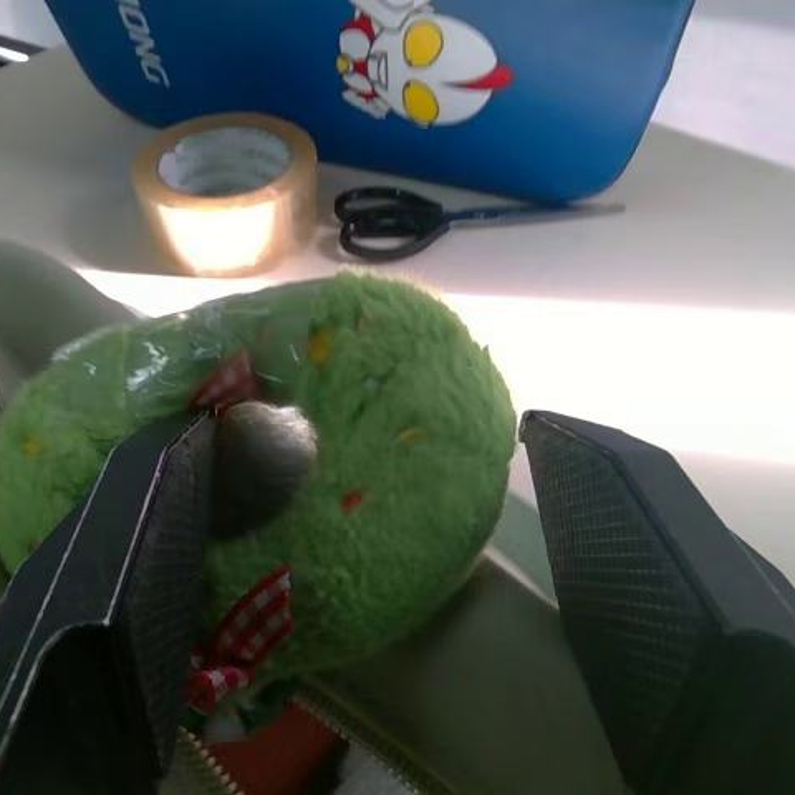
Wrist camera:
**Pick the item nearer the photo's left edge: the green plush keychain at <391, 398> or the tape roll at <226, 183>?
1) the tape roll 2) the green plush keychain**
1

**Would a robot that believes the tape roll at <226, 183> is further left than the green plush keychain at <391, 398> in this view be mistaken?
1) no 2) yes**
1

**Turn the image a quarter turn anticlockwise: which of the green plush keychain at <391, 398> or the tape roll at <226, 183> is then nearer the right-hand edge?
1) the tape roll 2) the green plush keychain**
2

